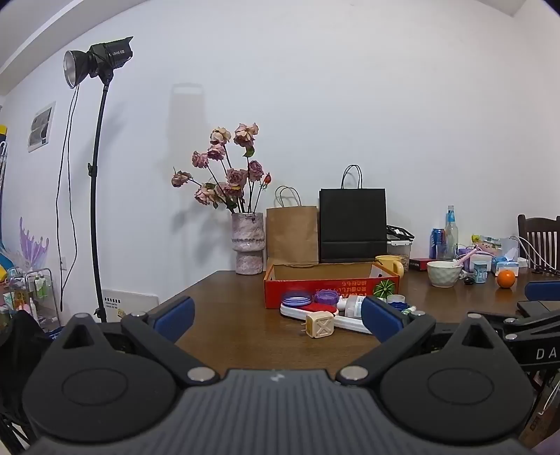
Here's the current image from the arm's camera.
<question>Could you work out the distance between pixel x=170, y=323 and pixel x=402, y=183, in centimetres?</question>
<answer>approx. 111.9 centimetres</answer>
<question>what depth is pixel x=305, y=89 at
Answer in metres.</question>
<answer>approx. 1.053 metres</answer>
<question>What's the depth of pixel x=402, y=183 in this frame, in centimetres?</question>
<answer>approx. 102.6 centimetres</answer>
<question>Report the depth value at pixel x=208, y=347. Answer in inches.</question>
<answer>approx. 15.9 inches</answer>
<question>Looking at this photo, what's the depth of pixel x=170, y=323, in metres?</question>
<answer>approx. 0.104 metres</answer>
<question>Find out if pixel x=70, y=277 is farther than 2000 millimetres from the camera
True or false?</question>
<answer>false</answer>
